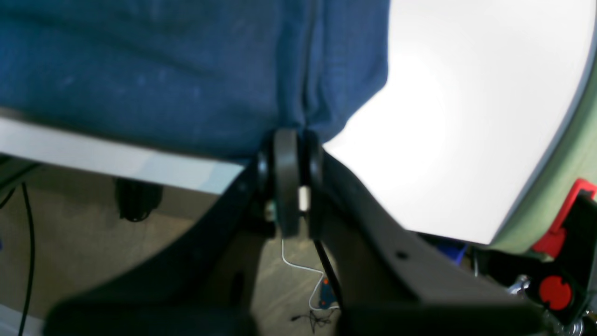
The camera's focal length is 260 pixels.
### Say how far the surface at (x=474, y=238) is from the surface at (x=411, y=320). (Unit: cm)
Approx. 16.3 centimeters

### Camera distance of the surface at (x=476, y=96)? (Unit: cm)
Approx. 12.7 centimeters

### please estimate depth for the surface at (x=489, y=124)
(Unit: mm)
Approx. 135 millimeters

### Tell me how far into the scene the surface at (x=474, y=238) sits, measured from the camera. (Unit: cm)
Approx. 16.6 centimeters

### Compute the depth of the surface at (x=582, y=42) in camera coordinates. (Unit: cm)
Approx. 12.7 centimeters

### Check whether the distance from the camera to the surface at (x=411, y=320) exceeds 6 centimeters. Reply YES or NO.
NO

